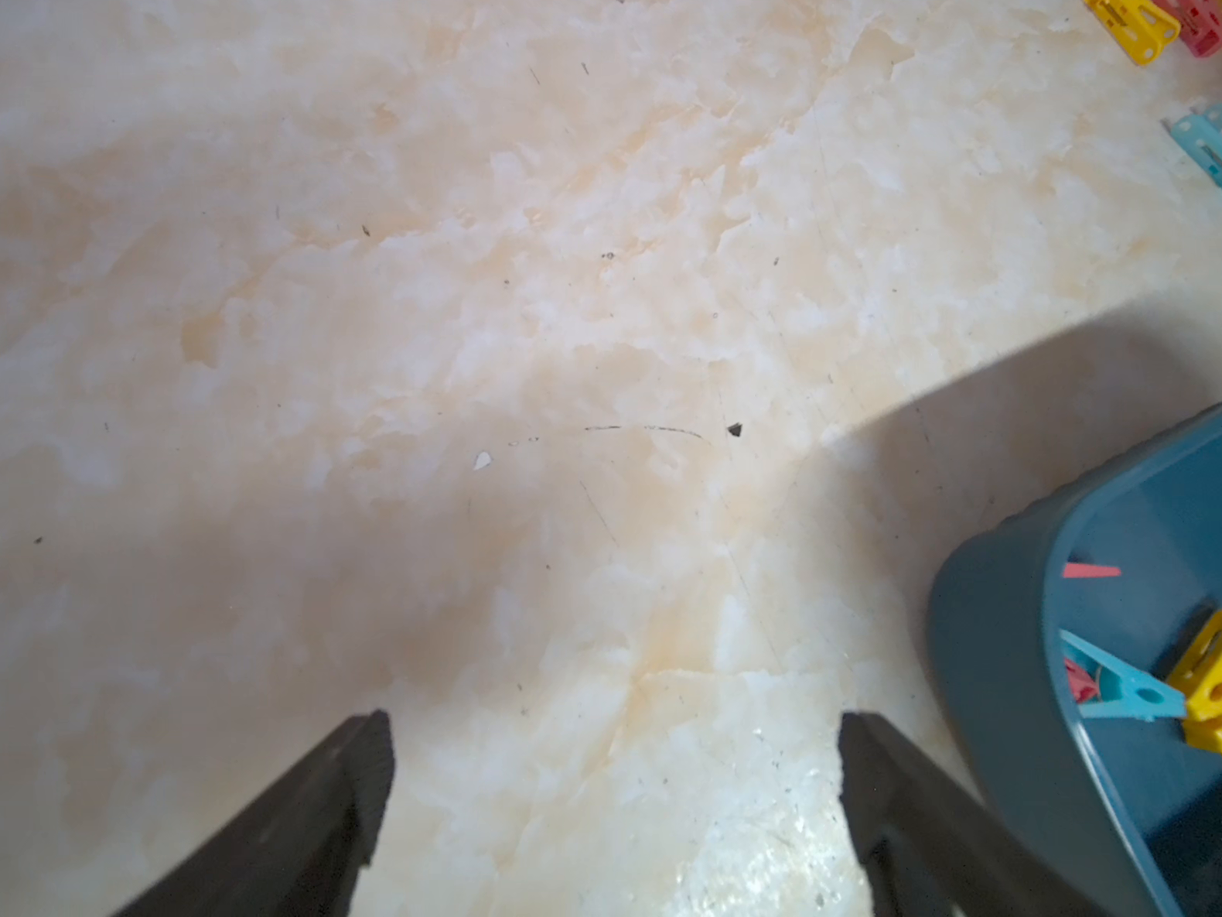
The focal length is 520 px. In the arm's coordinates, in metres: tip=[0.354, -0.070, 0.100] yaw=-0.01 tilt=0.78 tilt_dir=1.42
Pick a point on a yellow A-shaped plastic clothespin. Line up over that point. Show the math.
Yellow A-shaped plastic clothespin: pixel (1203, 676)
Spot straight below the gripper: (569, 685)
Offset right in the image: about 0.244 m
Offset up in the image: about -0.001 m
Image right, in the arm's axes = (cos(yaw), sin(yaw)) = (cos(-0.01), sin(-0.01)) = (1.000, -0.010)
Image up, in the arm's axes = (-sin(yaw), cos(yaw)) = (0.010, 1.000)
Move = offset right * image right + offset up * image up = 0.244 * (1.000, -0.010) + (-0.001) * (0.010, 1.000) = (0.244, -0.003) m
Target = tip + move = (0.354, -0.070) + (0.244, -0.003) = (0.598, -0.073) m
Length of the move = sqrt(0.244^2 + (-0.003)^2) = 0.244 m
Lined up before the move (within 0.02 m)? 0.244 >= 0.02, so no
